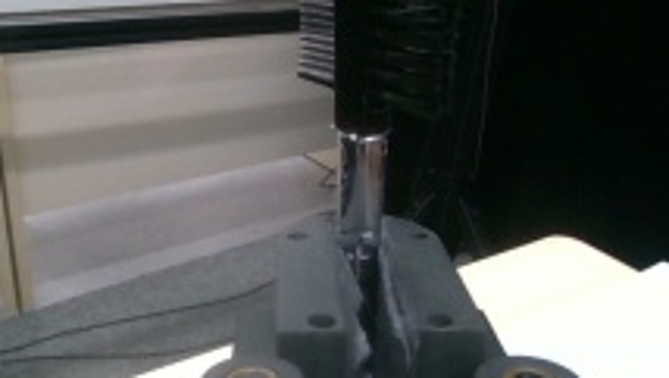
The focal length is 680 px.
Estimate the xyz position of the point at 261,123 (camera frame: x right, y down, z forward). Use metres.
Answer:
(-0.190, -0.164, 1.730)

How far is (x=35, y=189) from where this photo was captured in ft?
4.61

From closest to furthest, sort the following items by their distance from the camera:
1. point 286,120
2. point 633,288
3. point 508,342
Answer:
1. point 508,342
2. point 633,288
3. point 286,120

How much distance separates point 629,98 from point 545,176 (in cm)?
26.2

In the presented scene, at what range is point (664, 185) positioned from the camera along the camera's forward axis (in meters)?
1.33

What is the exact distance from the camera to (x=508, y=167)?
158.2 centimetres

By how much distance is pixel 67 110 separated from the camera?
1383 mm

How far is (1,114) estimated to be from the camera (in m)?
1.29

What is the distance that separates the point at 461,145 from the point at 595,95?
0.29m

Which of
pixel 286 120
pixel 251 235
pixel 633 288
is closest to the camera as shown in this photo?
pixel 633 288

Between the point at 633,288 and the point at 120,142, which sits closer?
the point at 633,288

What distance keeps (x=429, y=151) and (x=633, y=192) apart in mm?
424

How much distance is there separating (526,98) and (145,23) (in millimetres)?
856

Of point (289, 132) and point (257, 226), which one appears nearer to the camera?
point (289, 132)

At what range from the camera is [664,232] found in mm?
1348

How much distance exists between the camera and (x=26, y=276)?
4.841 feet

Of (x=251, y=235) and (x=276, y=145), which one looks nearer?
(x=276, y=145)

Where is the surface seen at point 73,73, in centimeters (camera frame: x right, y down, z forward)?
(-53.3, -23.5, 136.2)

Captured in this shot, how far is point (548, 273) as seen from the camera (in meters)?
0.62

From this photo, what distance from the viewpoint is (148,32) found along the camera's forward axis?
39.32 inches

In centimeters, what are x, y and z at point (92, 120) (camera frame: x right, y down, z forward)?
(-52.0, -14.6, 142.8)

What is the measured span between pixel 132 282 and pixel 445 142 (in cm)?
84.8

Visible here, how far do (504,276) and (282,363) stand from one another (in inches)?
22.26
